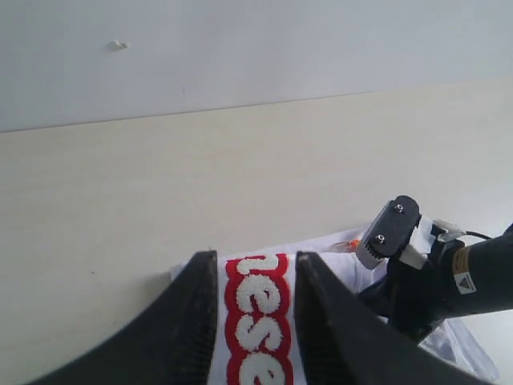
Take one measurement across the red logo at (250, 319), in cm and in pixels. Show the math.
True size ≈ 6.3 cm
Edges: (226, 321), (286, 318)
Size in the image = √((286 - 226)² + (321 - 318)²) = 60 px
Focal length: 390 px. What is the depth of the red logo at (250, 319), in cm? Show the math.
Depth = focal length · true size / size in the image = 390 · 6.3 / 60 = 41.0 cm
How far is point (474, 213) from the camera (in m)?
0.62
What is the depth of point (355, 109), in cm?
72.6
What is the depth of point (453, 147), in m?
0.71
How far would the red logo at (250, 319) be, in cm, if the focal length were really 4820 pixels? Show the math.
Depth = focal length · true size / size in the image = 4820 · 6.3 / 60 = 506.1 cm
